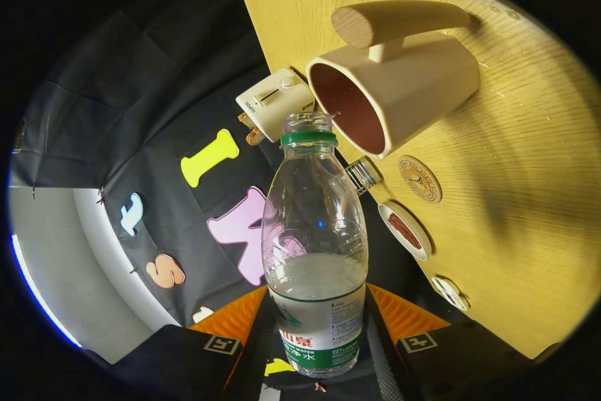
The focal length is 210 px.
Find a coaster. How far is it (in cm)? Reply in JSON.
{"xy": [420, 179], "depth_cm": 34.3}
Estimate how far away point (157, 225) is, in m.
0.80
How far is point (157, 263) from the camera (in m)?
0.81
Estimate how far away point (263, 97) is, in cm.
39.4
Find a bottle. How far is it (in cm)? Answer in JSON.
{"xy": [314, 244], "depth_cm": 10.0}
